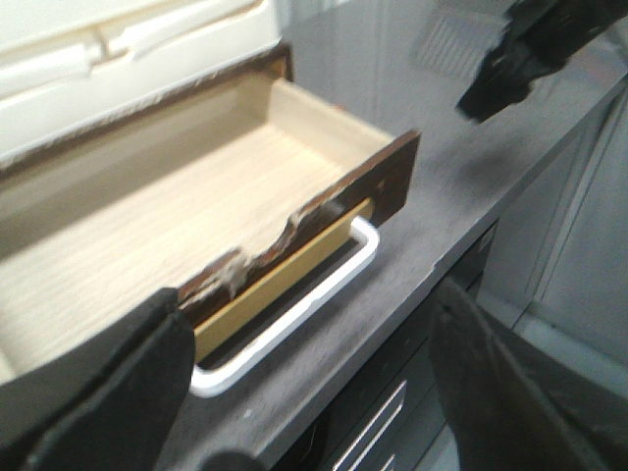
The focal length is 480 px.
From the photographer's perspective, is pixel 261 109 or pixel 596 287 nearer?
pixel 261 109

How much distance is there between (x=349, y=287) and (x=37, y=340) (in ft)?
0.931

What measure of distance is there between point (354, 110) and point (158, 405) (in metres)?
0.714

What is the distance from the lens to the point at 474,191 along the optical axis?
1.989 ft

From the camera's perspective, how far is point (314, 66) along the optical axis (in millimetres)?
904

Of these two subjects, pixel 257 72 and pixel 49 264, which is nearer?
pixel 49 264

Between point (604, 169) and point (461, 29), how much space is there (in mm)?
425

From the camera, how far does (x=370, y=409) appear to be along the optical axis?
0.614m

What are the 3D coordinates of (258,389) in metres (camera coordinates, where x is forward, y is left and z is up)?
(0.422, 0.049, -0.153)

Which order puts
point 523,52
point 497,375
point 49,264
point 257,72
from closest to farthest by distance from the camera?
point 497,375
point 49,264
point 523,52
point 257,72

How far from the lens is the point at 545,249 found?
3.943 ft

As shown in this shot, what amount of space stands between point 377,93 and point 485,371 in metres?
0.763

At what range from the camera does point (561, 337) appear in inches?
56.43

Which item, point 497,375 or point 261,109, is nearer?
point 497,375

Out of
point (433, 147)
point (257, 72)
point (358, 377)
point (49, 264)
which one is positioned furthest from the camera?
point (433, 147)

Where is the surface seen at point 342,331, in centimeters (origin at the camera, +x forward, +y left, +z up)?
(46.2, -2.7, -11.3)

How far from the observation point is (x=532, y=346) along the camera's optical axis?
85mm

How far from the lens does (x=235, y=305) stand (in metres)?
0.301

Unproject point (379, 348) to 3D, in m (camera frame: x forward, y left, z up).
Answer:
(0.530, -0.071, -0.148)

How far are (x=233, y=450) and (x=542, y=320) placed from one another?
129.2 centimetres

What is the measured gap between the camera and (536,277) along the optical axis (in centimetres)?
127.0

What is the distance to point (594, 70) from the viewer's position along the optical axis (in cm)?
83.2

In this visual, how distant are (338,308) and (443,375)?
37.8cm
